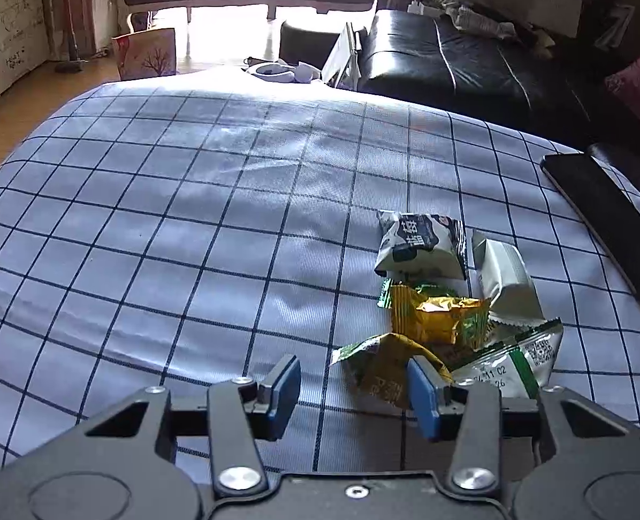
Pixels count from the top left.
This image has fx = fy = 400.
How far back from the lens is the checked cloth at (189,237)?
24.1 cm.
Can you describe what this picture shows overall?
A two-fingered gripper reaches over a surface covered in pale blue-grey fabric with a dark grid pattern. A small pile of shiny packets lies in front of it, with a flat black object off to the right. Behind are black leather-like seating and a wooden floor lit by bright light.
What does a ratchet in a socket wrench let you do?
It lets you keep turning a fastener one way by swinging the handle back and forth without lifting the wrench off.
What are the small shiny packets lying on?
A checked cloth
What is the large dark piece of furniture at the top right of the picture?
It looks like a black leather sofa.
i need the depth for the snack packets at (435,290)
20.9 cm.
